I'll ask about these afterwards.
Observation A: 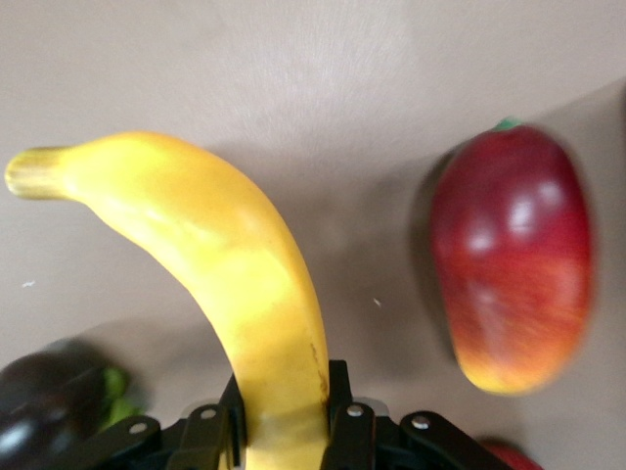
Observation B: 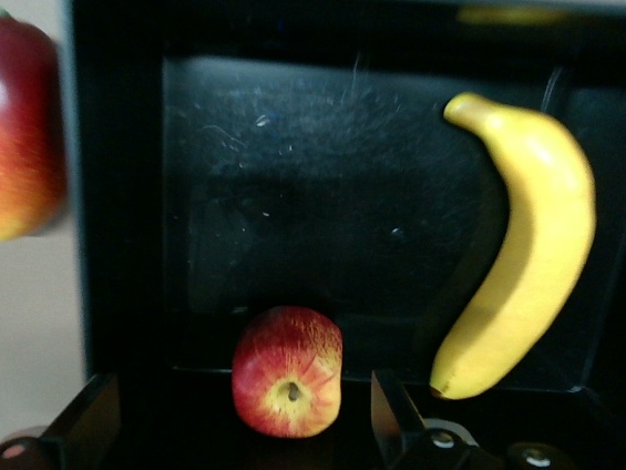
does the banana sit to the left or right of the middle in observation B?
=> right
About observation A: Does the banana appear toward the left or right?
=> left
